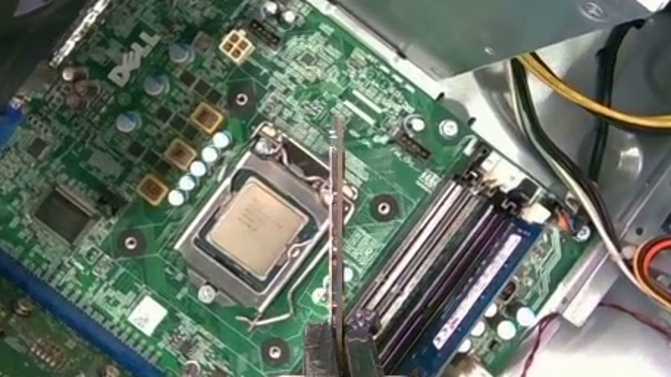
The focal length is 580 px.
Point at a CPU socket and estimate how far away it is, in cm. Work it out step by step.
Pixel: (260, 226)
Endpoints: (214, 287), (312, 156)
Apparent span = √((312 - 214)² + (287 - 156)²) = 164 px
Physical span ≈ 6.6 cm
Distance = focal length × physical span / apparent span = 580 × 6.6 / 164 = 23.3 cm
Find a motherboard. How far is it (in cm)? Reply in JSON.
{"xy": [119, 253], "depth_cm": 24.1}
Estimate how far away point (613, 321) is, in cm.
26.3
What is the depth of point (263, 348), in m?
0.242
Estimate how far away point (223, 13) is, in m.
0.245
